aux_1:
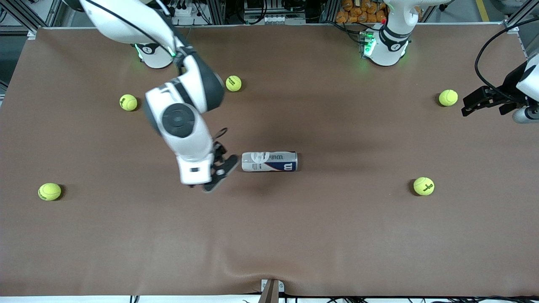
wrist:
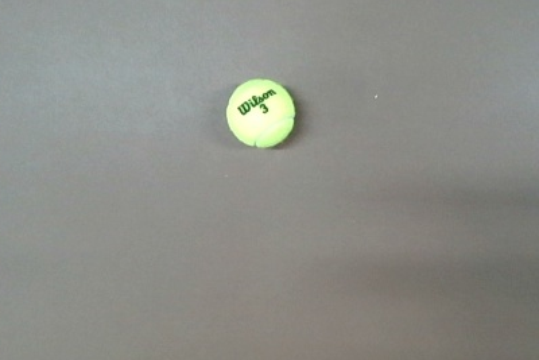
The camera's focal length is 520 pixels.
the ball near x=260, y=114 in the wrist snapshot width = 0.07 meters
